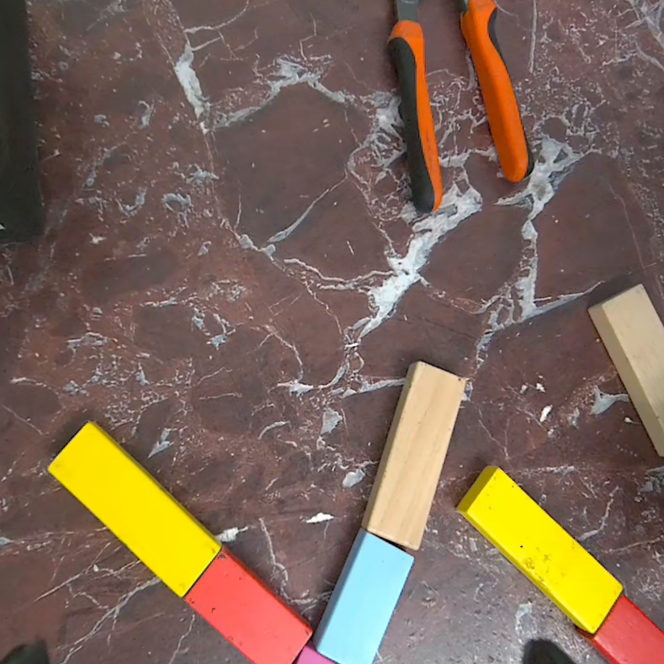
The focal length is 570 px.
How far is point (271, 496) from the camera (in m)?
0.306
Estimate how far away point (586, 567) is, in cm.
30.4
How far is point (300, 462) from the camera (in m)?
0.310
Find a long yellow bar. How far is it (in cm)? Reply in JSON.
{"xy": [131, 508], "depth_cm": 28.3}
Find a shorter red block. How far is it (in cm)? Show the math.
Position in the image: (251, 617)
Edge pixels: (203, 574), (296, 659)
Apparent size = sqrt((296 - 203)^2 + (659 - 574)^2) = 126 px
Physical size ≈ 6.1 cm
Depth = focal length * physical size / apparent size = 570 * 6.1 / 126 = 27.6 cm
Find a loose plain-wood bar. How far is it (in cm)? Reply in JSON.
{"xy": [650, 370], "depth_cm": 32.4}
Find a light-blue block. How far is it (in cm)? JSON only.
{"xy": [365, 604], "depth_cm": 28.9}
